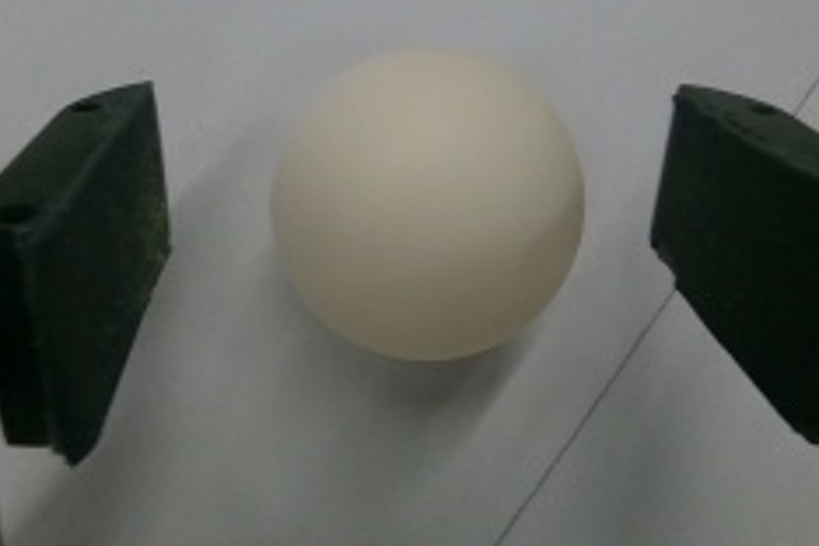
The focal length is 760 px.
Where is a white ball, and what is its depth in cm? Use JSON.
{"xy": [428, 204], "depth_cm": 8.2}
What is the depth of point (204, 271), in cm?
11.2
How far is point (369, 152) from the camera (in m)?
0.083
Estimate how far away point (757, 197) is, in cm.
8.2
